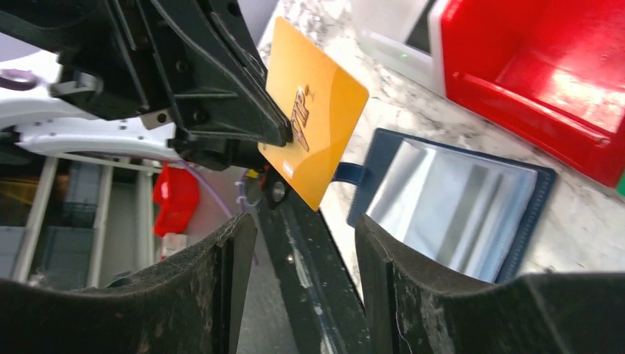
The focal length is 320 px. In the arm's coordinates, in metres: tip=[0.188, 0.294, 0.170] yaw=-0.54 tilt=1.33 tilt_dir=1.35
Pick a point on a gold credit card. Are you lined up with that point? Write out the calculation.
Gold credit card: at (320, 96)
Spot straight below the gripper: (464, 240)
Error right in the picture ≈ 0.032 m (measured in the arm's xy plane; from this camera angle, the point appears left of the landing spot)
Error up in the picture ≈ 0.045 m
Picture right, in the arm's axes = (cos(yaw), sin(yaw)) = (cos(-0.54), sin(-0.54)) = (0.858, -0.514)
Picture up, in the arm's axes = (-sin(yaw), cos(yaw)) = (0.514, 0.858)
Move = error right * picture right + error up * picture up = 0.032 * (0.858, -0.514) + 0.045 * (0.514, 0.858) = (0.051, 0.022) m
Goal = tip + move = (0.188, 0.294) + (0.051, 0.022) = (0.239, 0.316) m
Length of the move = sqrt(0.051^2 + 0.022^2) = 0.056 m
Lined up (within 0.02 m)? 0.056 >= 0.02, so no
